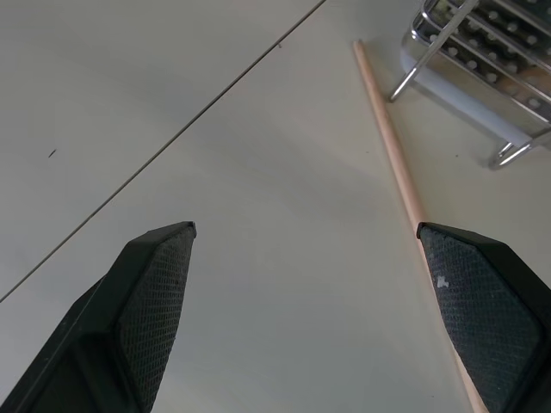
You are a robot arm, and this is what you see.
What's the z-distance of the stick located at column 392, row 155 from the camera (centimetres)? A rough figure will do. 16 cm
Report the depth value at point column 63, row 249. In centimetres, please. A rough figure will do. 16 cm
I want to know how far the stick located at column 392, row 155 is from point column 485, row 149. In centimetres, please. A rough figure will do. 5 cm
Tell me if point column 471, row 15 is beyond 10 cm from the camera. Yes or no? Yes
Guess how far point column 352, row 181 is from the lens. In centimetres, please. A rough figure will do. 16 cm
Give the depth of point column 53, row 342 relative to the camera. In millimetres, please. 58 mm
